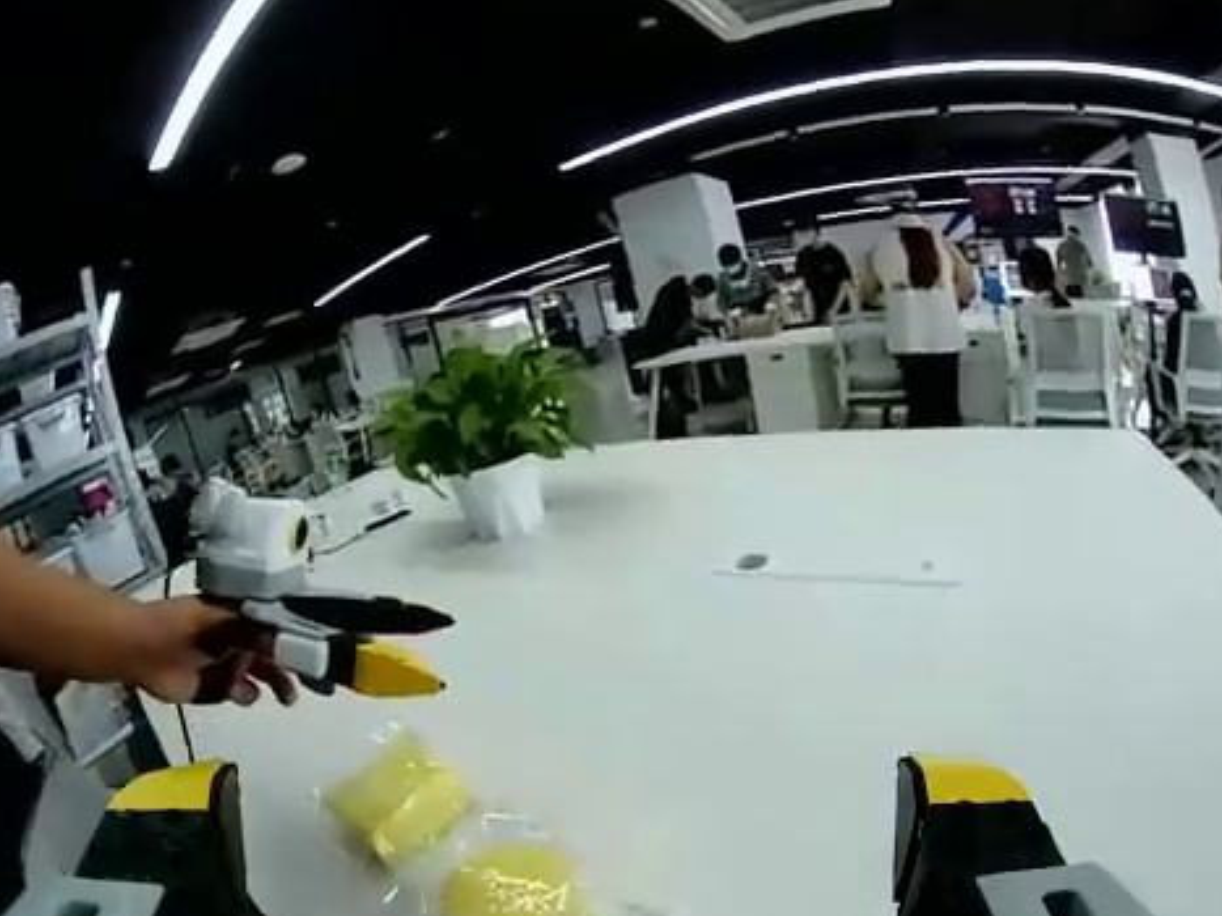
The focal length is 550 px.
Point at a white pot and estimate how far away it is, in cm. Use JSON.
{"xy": [498, 498], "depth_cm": 89.1}
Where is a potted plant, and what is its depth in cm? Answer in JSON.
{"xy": [474, 430], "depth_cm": 79.6}
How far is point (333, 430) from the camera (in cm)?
561.8
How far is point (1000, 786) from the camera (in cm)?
7.1
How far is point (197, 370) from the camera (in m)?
4.78
